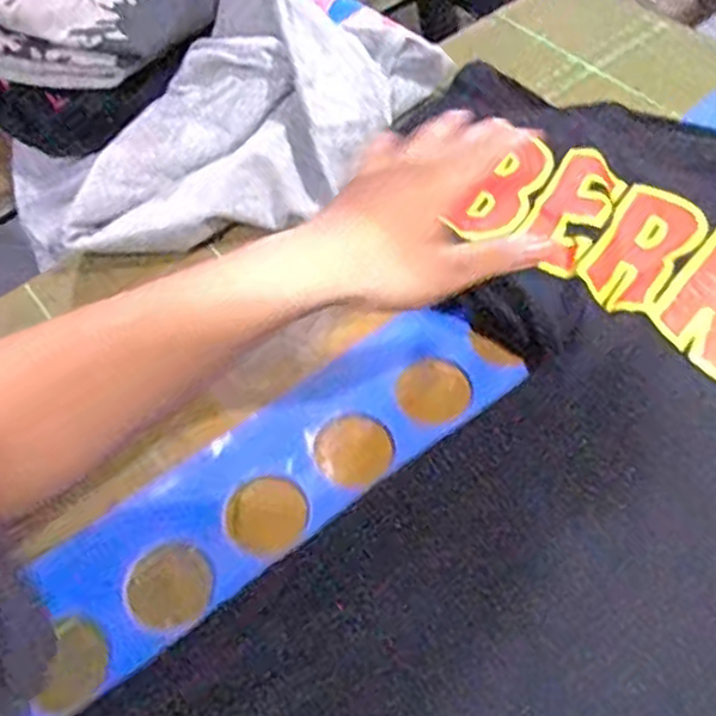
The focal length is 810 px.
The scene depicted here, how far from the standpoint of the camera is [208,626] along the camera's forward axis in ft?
1.180

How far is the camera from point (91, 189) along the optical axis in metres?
0.479

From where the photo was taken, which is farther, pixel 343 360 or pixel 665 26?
pixel 665 26

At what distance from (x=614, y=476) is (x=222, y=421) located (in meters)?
0.198

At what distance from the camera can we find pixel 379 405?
16.73 inches

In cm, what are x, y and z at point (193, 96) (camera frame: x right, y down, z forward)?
(-10.3, -16.4, 49.4)

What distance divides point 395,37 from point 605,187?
0.167 meters

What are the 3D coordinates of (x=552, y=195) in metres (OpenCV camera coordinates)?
(0.118, -0.099, 0.485)

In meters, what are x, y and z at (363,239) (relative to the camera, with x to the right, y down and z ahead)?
(0.003, -0.053, 0.360)

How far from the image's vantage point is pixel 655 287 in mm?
440

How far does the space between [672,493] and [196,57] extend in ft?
1.211

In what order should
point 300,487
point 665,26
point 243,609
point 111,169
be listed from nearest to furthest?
point 243,609 < point 300,487 < point 111,169 < point 665,26

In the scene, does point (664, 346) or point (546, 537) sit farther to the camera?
point (664, 346)

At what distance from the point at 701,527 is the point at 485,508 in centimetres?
9.7

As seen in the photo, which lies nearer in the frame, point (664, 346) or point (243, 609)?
point (243, 609)

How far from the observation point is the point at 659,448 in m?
0.392

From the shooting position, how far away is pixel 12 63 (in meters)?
0.508

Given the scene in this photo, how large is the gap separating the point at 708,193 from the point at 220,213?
11.46 inches

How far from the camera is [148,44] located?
1.610ft

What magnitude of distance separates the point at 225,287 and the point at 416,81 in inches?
10.48

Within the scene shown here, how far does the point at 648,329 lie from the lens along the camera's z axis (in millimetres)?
428

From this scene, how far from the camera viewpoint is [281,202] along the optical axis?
47.2 centimetres

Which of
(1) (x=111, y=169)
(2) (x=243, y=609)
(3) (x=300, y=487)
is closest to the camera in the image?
(2) (x=243, y=609)
